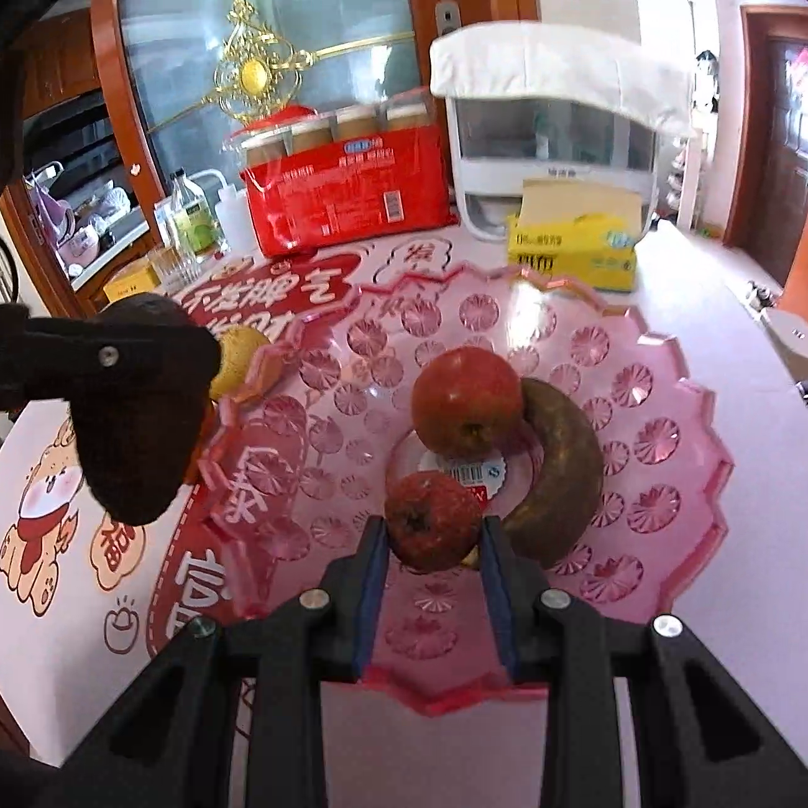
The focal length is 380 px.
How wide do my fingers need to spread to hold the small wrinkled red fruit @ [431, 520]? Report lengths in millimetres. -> 30 millimetres
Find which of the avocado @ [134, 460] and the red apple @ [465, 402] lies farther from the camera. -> the red apple
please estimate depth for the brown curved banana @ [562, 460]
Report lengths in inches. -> 7.2 inches
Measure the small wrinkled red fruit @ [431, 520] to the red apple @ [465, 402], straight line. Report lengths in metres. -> 0.100 metres
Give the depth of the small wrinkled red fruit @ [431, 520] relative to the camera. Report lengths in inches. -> 4.3 inches
